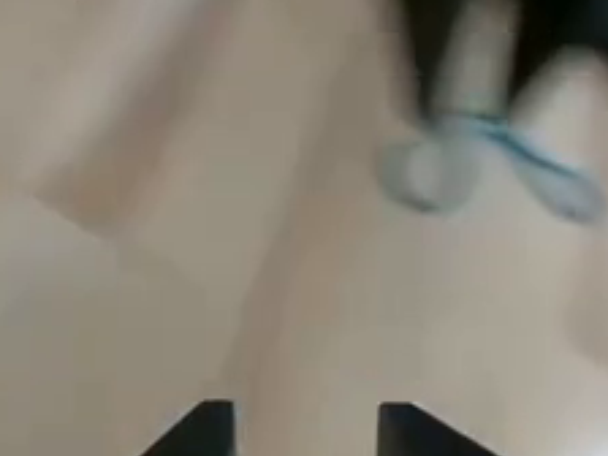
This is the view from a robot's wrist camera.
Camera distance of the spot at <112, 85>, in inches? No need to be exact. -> 13 in
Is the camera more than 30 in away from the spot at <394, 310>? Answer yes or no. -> no
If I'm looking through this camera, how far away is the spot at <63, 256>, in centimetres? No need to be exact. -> 28 cm
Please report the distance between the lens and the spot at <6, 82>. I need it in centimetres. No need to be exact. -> 30 cm
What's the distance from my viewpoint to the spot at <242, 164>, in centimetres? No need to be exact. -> 34 cm
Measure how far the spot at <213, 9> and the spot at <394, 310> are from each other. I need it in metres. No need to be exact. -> 0.14 m
